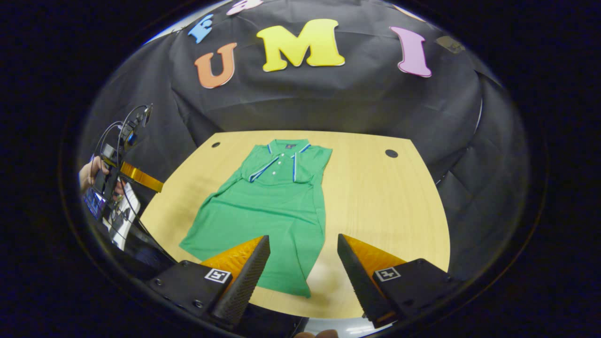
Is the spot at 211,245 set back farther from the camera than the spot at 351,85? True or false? False
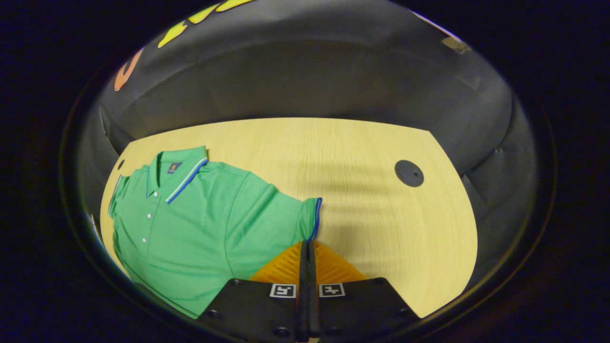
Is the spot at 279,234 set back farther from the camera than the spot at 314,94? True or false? False
